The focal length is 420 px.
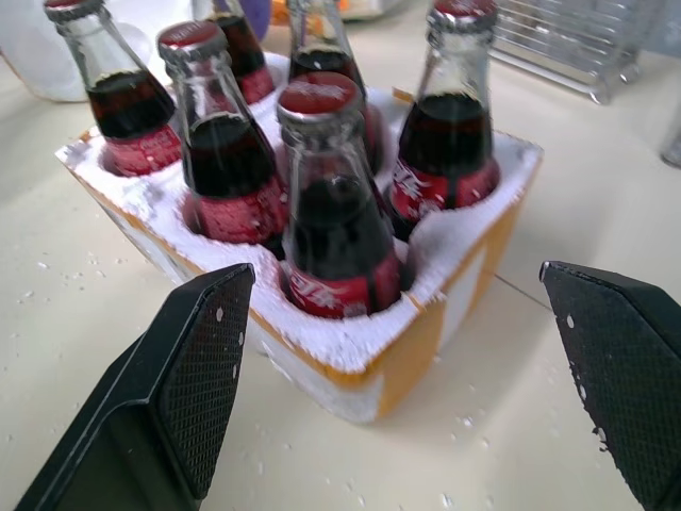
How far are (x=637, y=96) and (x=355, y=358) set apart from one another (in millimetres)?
443

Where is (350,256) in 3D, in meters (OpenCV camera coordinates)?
(0.006, 0.000, 0.160)

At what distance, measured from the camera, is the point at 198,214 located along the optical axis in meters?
0.210

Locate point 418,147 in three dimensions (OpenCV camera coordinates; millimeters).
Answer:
(39, -50, 194)

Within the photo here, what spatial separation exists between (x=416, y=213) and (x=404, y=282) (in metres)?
0.042

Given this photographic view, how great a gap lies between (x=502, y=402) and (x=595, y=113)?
1.057 ft

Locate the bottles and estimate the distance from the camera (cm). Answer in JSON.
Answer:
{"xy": [330, 212], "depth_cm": 15.2}

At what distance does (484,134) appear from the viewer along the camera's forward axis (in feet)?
0.621

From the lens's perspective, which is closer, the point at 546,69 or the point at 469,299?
the point at 469,299

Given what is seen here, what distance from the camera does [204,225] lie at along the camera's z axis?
0.689 feet

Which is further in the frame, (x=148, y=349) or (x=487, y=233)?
(x=487, y=233)

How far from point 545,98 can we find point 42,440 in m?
0.515

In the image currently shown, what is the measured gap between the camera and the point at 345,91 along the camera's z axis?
142mm

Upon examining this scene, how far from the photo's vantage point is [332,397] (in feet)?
0.634

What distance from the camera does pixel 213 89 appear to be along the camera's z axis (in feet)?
0.571

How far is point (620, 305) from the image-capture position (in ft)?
0.240

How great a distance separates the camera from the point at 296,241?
163 millimetres

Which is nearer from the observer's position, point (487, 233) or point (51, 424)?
point (487, 233)
